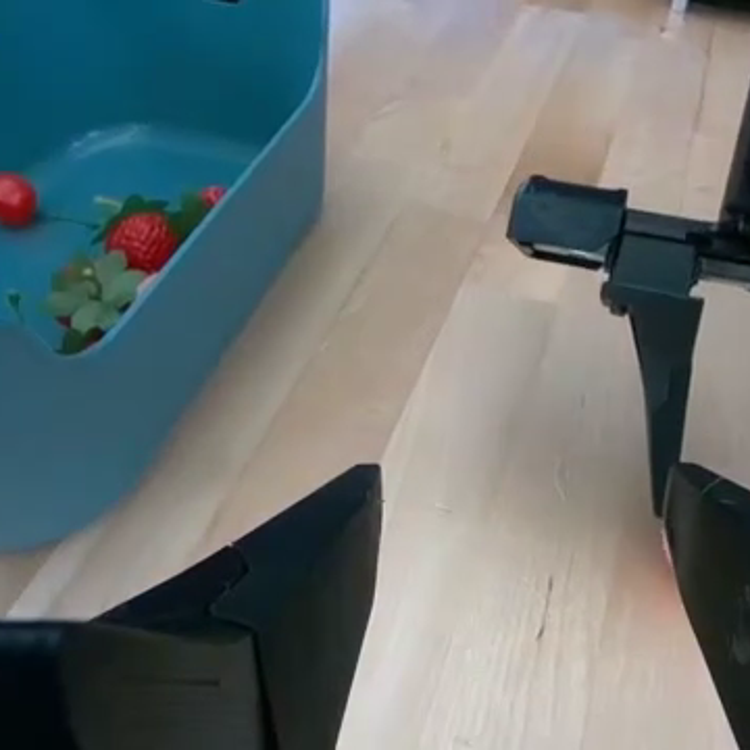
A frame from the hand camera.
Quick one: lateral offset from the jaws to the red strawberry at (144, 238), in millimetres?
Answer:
Left 147 mm.
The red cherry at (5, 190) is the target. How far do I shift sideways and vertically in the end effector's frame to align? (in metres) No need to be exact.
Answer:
Left 0.23 m, then up 0.03 m.
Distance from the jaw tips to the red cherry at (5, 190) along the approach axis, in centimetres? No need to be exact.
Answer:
24 cm.
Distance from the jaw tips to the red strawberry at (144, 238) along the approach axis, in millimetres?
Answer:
199 mm.
